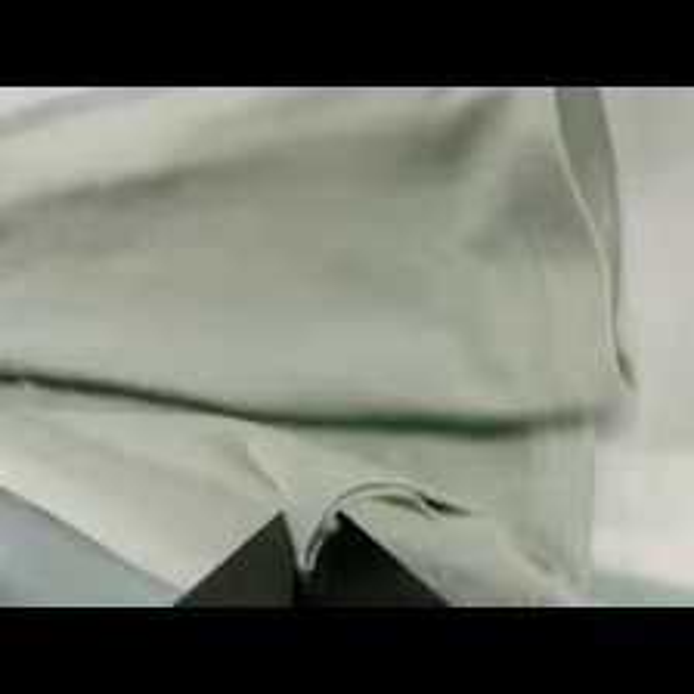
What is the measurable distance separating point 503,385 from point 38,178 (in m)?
0.244

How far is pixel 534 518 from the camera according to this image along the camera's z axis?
0.263 m

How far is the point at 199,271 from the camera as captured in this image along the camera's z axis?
31.6 centimetres

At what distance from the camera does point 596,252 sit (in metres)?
0.235

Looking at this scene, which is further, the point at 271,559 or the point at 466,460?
the point at 466,460

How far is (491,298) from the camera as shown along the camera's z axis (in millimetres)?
258

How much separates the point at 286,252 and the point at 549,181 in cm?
10.6

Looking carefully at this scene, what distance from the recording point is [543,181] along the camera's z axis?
0.239m

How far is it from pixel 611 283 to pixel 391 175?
88mm

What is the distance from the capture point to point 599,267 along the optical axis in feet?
0.772

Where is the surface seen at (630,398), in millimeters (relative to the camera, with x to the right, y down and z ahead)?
(109, 4, 237)

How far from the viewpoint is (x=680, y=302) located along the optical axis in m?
0.220

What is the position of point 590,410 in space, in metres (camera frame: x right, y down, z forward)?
(0.100, 0.009, 0.247)

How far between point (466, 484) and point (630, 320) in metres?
0.086

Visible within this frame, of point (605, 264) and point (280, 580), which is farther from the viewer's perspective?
point (605, 264)

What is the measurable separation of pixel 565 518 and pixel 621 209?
0.359 ft

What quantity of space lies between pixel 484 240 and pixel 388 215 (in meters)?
0.038

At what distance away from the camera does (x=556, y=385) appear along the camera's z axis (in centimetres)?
25.2

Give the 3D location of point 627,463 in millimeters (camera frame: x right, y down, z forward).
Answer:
(111, 26, 241)

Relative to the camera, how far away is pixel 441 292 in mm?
266

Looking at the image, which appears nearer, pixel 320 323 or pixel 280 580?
pixel 280 580
